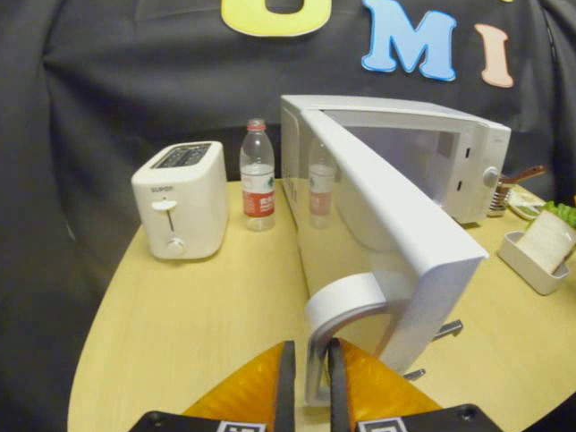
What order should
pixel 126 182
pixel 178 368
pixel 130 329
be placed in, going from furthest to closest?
pixel 126 182 → pixel 130 329 → pixel 178 368

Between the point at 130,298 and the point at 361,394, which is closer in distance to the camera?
the point at 361,394

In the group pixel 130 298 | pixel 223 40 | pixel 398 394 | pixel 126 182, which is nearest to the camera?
pixel 398 394

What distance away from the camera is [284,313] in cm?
39.0

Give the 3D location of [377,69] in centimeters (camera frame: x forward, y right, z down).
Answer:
(73.1, 26.5, -50.7)

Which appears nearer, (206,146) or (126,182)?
(206,146)

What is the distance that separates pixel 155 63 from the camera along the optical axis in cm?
58.2

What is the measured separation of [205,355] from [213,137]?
61.0 cm

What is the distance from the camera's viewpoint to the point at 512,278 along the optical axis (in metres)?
0.415

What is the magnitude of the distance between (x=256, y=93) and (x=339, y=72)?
249 millimetres

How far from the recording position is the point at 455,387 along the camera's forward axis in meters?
0.246

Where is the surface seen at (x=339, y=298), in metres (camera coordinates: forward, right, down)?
(0.127, 0.024, 0.044)

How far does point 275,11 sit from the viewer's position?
22.96 inches

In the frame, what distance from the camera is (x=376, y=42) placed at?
0.681 m

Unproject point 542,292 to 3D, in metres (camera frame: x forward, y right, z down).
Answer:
(0.355, 0.471, 0.163)

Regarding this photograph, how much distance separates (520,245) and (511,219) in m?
0.241

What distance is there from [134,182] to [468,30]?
115.2 cm

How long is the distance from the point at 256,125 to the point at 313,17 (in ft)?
1.481

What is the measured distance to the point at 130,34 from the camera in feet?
1.684

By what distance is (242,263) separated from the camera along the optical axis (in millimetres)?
494

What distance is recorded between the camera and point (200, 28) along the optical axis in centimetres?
55.9

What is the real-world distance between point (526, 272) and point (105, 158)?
1.050 m

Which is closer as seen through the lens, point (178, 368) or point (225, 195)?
point (178, 368)
